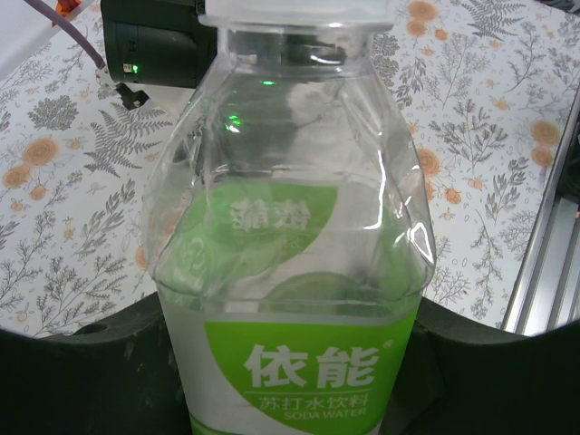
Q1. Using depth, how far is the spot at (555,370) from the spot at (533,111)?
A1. Roughly 57.5 centimetres in a straight line.

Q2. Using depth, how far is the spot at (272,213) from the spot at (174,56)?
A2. Roughly 19.6 centimetres in a straight line.

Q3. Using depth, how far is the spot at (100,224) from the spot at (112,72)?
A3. Roughly 24.2 centimetres in a straight line.

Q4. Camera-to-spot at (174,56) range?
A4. Estimated at 21.7 centimetres.

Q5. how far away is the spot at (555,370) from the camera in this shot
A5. Maybe 3.8 centimetres.

